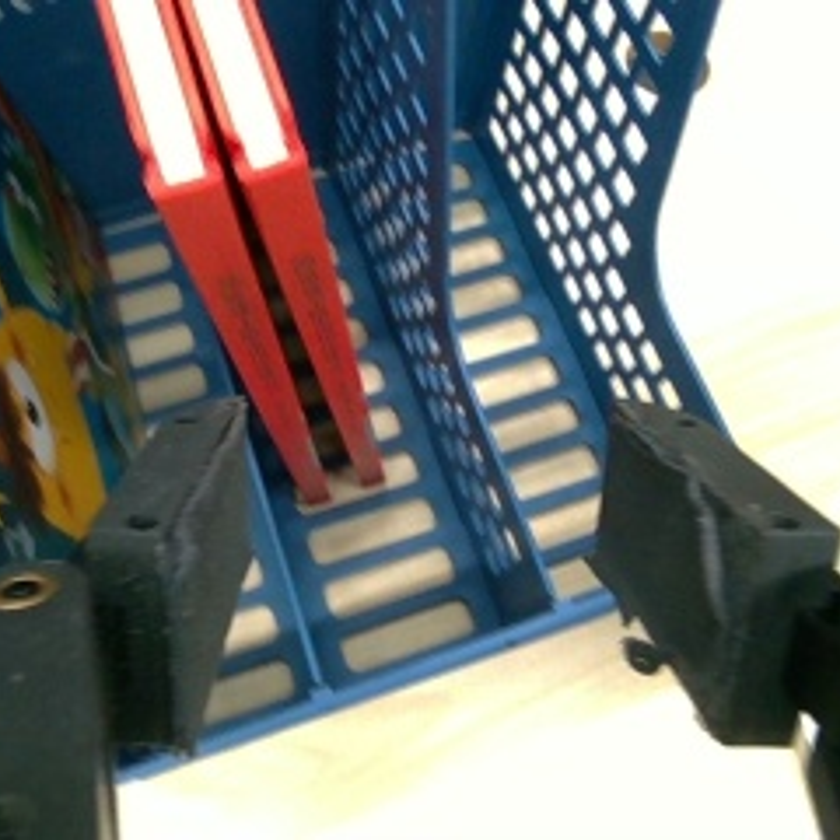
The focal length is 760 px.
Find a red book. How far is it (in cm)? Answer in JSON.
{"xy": [187, 183], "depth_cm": 11.4}
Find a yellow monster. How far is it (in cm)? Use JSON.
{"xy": [40, 446], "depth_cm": 22.5}
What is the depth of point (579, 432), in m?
0.360
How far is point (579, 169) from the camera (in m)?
0.321
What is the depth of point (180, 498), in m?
0.079
